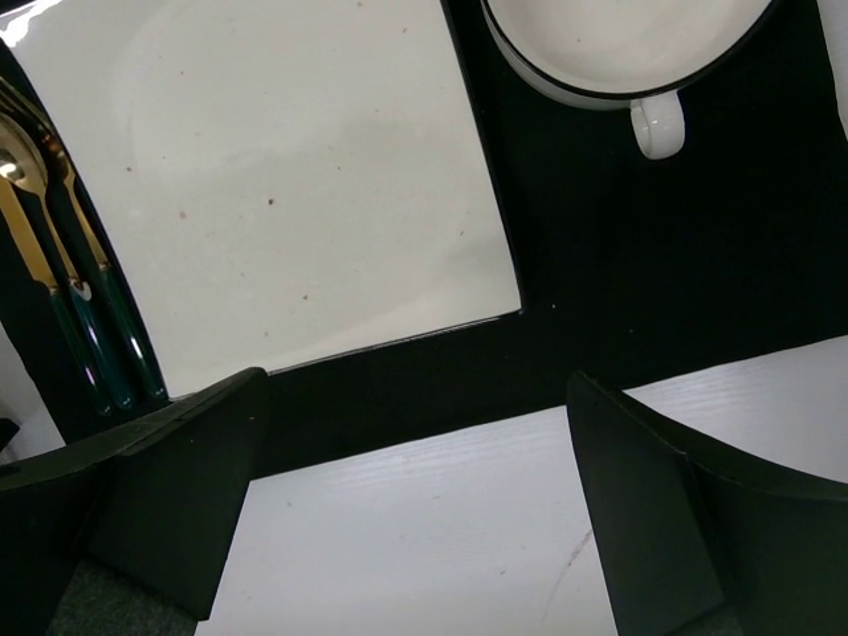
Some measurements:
Would the hand remain short of the cutlery at (x=24, y=171) following a 0.34 m forward move along its axis? (Y/N)
N
How far must the arm move sideways so the gripper is aligned with the cutlery at (x=24, y=171) (m)?
0.226 m left
